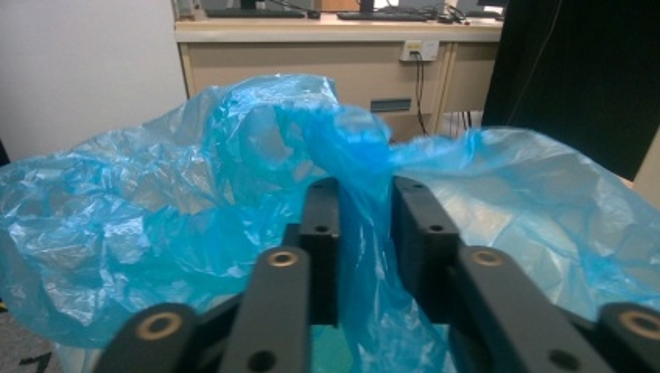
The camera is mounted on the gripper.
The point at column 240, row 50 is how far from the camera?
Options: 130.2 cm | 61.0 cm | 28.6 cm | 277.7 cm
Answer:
130.2 cm
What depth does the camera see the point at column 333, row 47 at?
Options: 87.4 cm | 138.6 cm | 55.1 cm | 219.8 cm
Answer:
138.6 cm
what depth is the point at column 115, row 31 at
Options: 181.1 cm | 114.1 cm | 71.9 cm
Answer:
114.1 cm
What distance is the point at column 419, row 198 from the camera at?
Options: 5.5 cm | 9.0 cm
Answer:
9.0 cm
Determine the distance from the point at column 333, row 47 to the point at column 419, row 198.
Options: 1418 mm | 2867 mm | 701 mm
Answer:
1418 mm
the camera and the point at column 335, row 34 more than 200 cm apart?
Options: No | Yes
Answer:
No
